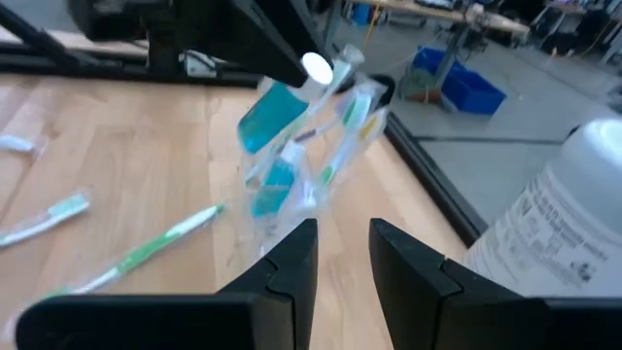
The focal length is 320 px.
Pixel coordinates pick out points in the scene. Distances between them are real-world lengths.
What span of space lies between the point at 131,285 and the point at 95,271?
35 mm

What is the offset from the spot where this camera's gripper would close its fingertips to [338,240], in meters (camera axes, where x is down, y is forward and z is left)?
(0.055, 0.248, -0.019)

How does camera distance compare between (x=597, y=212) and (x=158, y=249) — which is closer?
(x=597, y=212)

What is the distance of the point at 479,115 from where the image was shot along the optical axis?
2.889m

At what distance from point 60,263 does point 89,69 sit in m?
0.357

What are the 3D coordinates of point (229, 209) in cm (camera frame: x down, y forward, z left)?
(3.8, 35.9, 9.5)

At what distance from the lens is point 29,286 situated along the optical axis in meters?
0.254

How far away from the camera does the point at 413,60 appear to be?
3243mm

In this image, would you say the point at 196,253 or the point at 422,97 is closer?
the point at 196,253

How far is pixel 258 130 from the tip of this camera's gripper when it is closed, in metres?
0.128

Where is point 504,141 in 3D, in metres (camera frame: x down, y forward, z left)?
(-0.289, 2.581, -1.598)

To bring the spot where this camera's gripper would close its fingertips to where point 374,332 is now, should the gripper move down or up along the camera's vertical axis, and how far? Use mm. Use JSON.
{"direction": "down", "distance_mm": 124}

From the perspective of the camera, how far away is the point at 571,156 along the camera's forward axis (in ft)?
0.613

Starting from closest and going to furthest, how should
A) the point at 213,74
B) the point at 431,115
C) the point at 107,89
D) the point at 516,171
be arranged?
the point at 107,89
the point at 213,74
the point at 516,171
the point at 431,115

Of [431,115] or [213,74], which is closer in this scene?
[213,74]

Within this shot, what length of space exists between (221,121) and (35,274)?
29.8 cm

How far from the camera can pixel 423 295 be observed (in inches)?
2.58

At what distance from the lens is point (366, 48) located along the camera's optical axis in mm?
3568

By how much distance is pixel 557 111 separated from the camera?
340.1 cm

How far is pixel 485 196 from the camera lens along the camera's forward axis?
76.12 inches

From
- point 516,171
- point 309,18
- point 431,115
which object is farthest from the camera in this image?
point 431,115

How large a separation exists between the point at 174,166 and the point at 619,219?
0.406 meters

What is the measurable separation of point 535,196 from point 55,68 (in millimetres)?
637

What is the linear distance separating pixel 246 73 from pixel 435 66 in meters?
2.937

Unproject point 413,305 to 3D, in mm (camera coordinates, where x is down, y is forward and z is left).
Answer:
(29, 70, -23)

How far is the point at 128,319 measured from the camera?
0.114 ft

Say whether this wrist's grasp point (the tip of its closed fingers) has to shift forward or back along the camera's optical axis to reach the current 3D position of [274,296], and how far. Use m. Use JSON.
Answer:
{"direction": "back", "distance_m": 0.052}
